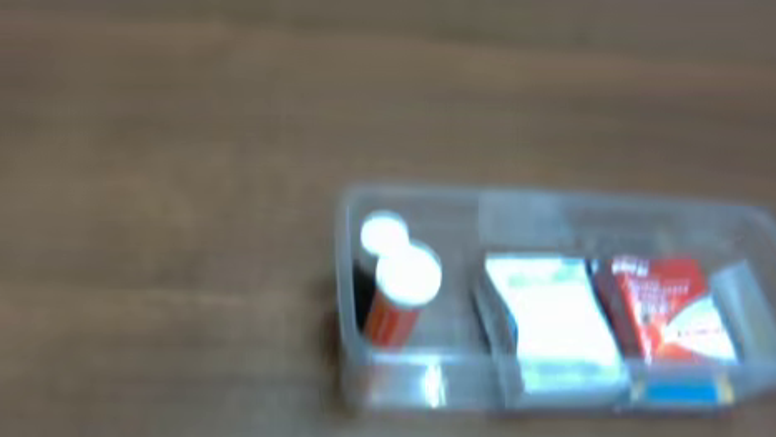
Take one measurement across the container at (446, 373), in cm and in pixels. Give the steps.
Real size ≈ 15.0 cm
Edge pixels: (590, 409), (595, 194)
Size in the image = √((595 - 590)² + (409 - 194)²) = 215 px
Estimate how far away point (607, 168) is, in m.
0.549
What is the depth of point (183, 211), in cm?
46.6
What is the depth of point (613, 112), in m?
0.601
